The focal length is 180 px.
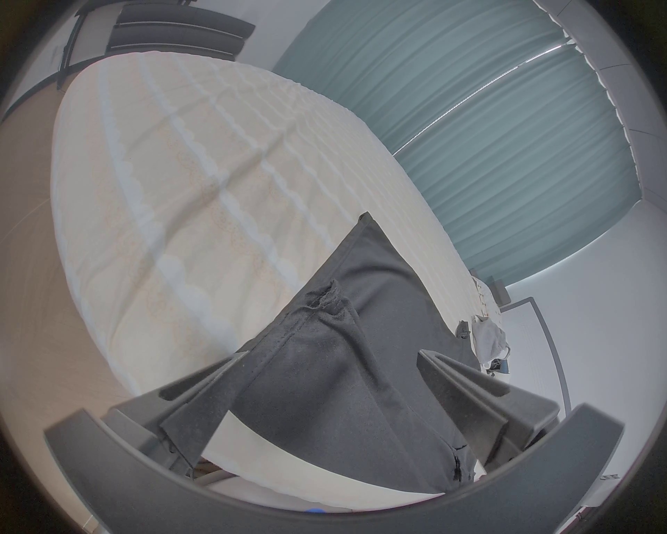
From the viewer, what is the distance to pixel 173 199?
4.31 inches

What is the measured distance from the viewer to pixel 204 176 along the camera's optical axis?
135 millimetres

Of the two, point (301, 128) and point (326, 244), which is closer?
point (326, 244)

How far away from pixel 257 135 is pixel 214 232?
17.7cm

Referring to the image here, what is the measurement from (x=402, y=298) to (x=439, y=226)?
98.1 cm

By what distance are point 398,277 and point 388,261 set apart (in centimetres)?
3.3

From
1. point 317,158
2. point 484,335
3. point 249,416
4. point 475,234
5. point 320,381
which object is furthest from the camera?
point 475,234

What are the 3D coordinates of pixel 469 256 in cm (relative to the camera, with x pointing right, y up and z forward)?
(135.2, 10.7, 152.4)

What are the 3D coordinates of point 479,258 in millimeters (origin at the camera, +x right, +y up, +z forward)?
(1460, 87, 1481)

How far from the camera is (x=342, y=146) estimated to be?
0.418 m

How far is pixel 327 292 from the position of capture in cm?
17.3

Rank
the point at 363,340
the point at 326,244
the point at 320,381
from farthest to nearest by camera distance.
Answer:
the point at 326,244 → the point at 363,340 → the point at 320,381

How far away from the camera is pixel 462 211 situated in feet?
4.438

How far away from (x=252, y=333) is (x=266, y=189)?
150 millimetres

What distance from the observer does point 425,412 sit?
0.201m

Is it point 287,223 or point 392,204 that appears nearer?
point 287,223

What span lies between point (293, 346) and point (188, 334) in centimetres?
7.7

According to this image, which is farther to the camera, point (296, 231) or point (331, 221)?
point (331, 221)

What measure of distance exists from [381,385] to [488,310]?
1.282m

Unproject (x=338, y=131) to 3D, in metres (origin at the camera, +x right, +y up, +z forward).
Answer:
(0.017, 0.417, 0.472)

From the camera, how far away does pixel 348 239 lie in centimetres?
24.1

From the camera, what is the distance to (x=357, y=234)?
259 millimetres

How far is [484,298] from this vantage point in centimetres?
107.3
